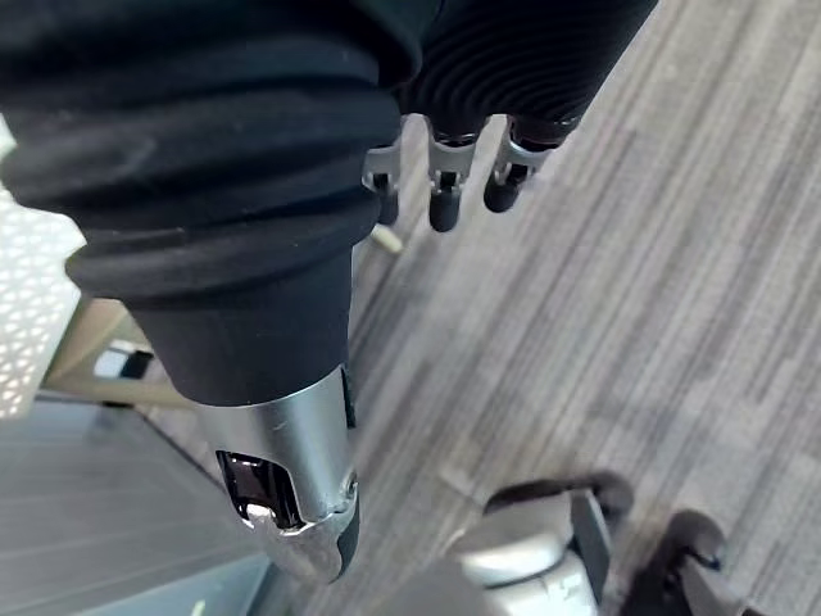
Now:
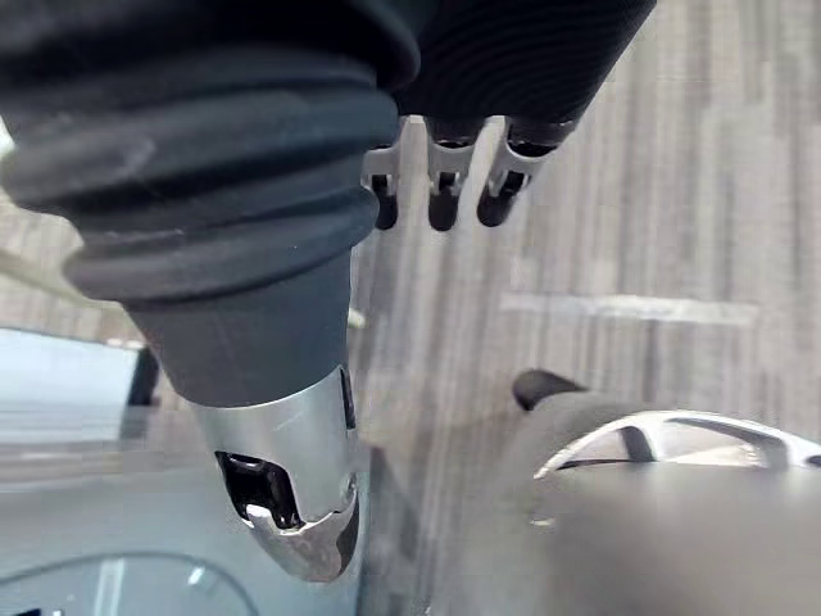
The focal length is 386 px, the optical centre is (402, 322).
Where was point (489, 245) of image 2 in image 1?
[498, 366]
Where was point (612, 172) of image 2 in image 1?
[655, 342]
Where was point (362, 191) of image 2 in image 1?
on the gripper
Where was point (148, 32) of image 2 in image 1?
on the gripper
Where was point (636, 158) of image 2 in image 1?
[688, 338]
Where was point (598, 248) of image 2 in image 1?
[605, 420]
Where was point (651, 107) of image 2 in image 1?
[730, 284]
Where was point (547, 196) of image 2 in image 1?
[576, 340]
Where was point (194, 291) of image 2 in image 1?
on the gripper
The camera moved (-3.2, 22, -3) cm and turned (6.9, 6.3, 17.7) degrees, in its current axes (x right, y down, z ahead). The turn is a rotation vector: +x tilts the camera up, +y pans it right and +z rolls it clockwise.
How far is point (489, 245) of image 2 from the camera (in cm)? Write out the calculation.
In image 1: (498, 366)
Lens distortion: small
Without the rotation = (498, 366) rotated by (-6.9, -6.3, -17.7) degrees = (472, 387)
Disparity in y = 387 - 245 = 142 px
Pixels from centre = 387 - 322 = 65 px
Depth = (focal length × move down - pixels from centre × move ahead) / disparity = (386 × 22 - 65 × (-3)) / 142 = (8492 - (-195)) / 142 = 8687 / 142 = 61.2 cm
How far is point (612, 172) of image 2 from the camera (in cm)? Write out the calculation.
In image 1: (655, 342)
Lens distortion: small
Without the rotation = (655, 342) rotated by (-6.9, -6.3, -17.7) degrees = (600, 318)
Disparity in y = 318 - 172 = 146 px
Pixels from centre = 318 - 322 = -4 px
Depth = (focal length × move down - pixels from centre × move ahead) / disparity = (386 × 22 - (-4) × (-3)) / 146 = (8492 - 12) / 146 = 8480 / 146 = 58.1 cm
